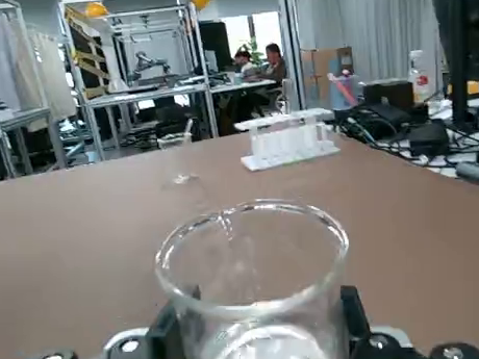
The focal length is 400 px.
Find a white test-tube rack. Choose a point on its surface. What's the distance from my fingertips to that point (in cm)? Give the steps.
Where the fingertips would meet: at (269, 299), depth: about 15.6 cm
White test-tube rack: at (296, 143), depth: about 93.7 cm
Ahead = object depth - fingertip depth = 93.7 - 15.6 = 78.1 cm
Right of the fingertips: about 1.9 cm
Down from the fingertips: about -8.9 cm
Total distance = sqrt(ahead^2 + right^2 + down^2) = sqrt(78.1^2 + 1.9^2 + (-8.9)^2) = 78.6 cm
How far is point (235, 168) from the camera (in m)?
0.936
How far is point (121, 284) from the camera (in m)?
0.484
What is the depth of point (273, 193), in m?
0.732
